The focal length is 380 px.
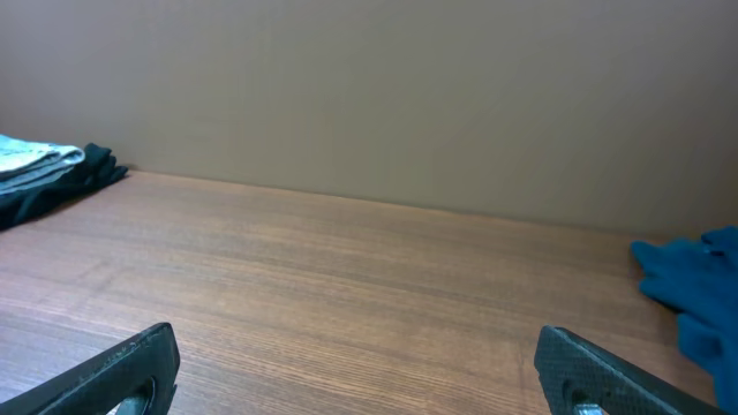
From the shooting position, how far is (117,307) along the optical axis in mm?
377

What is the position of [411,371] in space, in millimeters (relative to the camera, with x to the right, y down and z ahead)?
(39, 142, 319)

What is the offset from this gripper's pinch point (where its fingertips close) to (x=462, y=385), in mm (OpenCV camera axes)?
(81, 114, 214)

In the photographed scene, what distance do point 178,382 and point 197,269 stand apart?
16.4cm

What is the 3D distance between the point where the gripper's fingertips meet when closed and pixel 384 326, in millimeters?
285

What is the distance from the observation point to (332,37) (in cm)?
53.7

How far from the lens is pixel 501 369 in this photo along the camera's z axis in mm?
325

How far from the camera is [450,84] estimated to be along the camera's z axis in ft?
1.73

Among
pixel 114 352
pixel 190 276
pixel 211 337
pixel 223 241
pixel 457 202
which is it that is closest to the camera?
pixel 114 352

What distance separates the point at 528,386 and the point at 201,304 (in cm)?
31.9

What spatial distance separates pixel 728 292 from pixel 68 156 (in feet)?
3.01

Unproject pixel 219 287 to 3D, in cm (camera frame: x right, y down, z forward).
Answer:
(-16.1, 9.0, 41.2)

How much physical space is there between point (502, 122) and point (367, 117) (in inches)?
7.84

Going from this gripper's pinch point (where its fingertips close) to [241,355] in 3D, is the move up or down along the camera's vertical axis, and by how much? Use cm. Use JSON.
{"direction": "down", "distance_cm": 9.7}

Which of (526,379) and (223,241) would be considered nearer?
(526,379)

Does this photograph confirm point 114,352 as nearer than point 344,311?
Yes

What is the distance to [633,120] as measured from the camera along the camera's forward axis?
0.49 metres

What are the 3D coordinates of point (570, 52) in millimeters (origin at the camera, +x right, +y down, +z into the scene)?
(263, -198, 477)

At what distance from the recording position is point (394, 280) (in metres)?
0.44

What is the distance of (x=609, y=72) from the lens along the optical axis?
476mm

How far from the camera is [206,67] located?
605mm

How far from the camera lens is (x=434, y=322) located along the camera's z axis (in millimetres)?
376

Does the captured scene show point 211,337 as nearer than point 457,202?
Yes

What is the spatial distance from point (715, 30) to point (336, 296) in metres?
0.54

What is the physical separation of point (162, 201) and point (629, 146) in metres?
0.71

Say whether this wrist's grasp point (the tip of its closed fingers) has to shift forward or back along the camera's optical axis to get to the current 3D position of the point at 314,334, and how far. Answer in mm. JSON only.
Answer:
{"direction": "forward", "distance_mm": 259}

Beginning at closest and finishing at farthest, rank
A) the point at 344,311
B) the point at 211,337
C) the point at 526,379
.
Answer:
the point at 526,379 < the point at 211,337 < the point at 344,311
